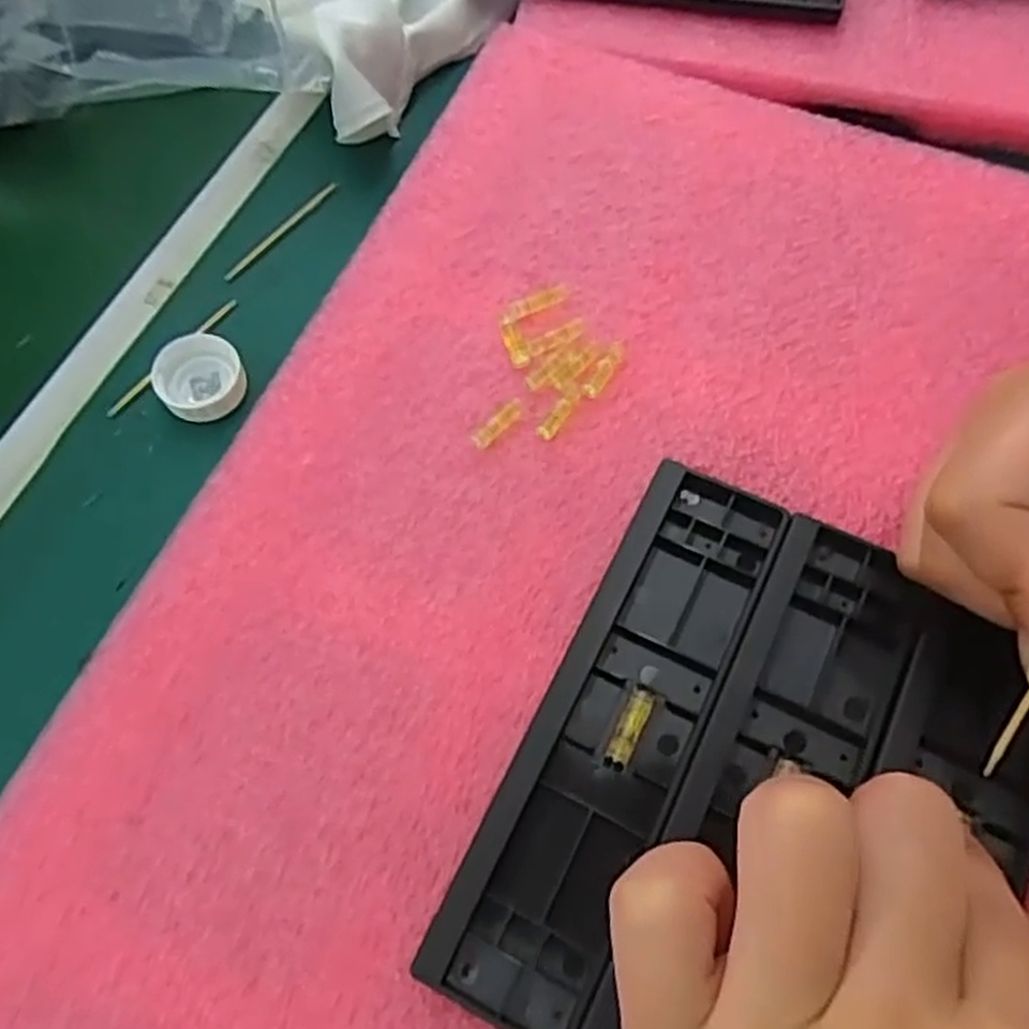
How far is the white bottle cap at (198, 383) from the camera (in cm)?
30.4
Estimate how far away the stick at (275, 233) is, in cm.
33.6
